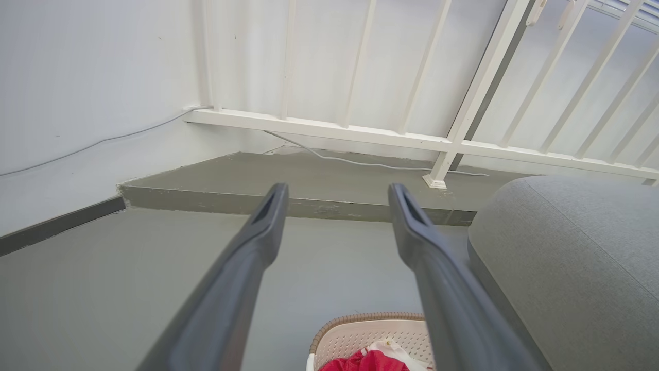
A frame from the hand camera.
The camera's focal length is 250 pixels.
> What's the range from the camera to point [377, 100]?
The estimated depth of point [377, 100] from the camera is 95.1 cm.
